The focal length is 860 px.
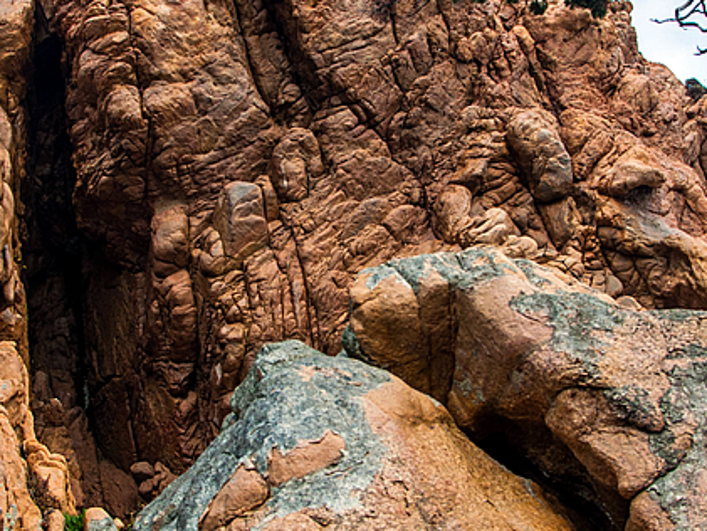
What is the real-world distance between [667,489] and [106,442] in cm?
1735

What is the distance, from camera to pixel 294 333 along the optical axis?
786 inches

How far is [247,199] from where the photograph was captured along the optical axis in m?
20.9

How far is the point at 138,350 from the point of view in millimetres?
22191

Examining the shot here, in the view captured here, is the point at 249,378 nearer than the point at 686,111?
Yes

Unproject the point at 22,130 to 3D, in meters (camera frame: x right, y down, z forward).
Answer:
(-8.79, -3.63, 23.36)

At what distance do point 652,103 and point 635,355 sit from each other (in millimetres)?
13569

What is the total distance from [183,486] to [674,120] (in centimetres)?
1668

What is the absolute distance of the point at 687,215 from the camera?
20009mm

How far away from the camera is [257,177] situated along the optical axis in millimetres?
21368

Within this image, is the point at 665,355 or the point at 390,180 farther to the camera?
the point at 390,180

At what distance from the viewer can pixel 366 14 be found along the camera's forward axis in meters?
21.8

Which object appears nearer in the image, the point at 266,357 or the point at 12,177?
the point at 266,357

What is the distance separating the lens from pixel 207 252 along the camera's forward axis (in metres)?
20.9

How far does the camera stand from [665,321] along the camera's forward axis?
10522mm

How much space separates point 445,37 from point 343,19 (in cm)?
265

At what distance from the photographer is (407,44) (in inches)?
844

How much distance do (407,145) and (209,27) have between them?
5.90 m

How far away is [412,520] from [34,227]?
62.2 ft

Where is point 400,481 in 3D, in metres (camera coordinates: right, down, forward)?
(0.51, 2.27, 9.26)

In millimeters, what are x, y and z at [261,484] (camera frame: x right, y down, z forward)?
(-955, 2287, 9257)
